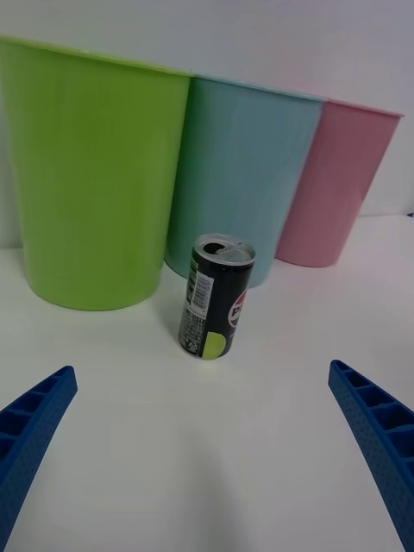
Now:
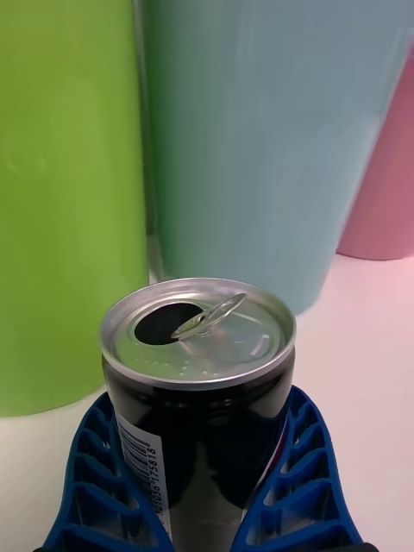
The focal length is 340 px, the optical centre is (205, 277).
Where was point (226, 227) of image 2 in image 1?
[213, 222]
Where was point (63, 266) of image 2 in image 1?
[140, 222]
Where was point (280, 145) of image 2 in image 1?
[243, 182]
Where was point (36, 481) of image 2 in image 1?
[107, 335]
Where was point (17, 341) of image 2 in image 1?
[110, 257]
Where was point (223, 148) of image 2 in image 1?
[216, 181]
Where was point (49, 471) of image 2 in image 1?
[113, 332]
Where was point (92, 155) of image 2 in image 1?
[163, 174]
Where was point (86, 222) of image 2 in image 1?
[154, 203]
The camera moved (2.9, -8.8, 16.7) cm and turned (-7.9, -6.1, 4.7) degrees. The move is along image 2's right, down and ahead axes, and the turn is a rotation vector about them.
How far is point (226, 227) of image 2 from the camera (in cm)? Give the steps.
Match in image 1: (213, 222)
Lens distortion: small
Without the rotation = (213, 222) rotated by (7.9, 6.1, -4.7) degrees = (244, 170)
Parallax in y = 170 − 227 = -57 px
Pixels from centre = 170 − 277 = -107 px
Depth = (focal length × move down − pixels from centre × move ahead) / parallax = (340 × (-8.8) − (-107) × 16.7) / (-57) = (-2992 − (-1786.9)) / (-57) = -1205.1 / (-57) = 21.1 cm
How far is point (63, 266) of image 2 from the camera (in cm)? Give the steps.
Match in image 1: (140, 222)
Lens distortion: small
Without the rotation = (140, 222) rotated by (7.9, 6.1, -4.7) degrees = (169, 178)
Parallax in x = 169 − 63 = 106 px
Pixels from centre = 169 − 205 = -36 px
Depth = (focal length × move right − pixels from centre × move ahead) / parallax = (340 × 2.9 − (-36) × 16.7) / 106 = (986 − (-601.2)) / 106 = 1587.2 / 106 = 15.0 cm
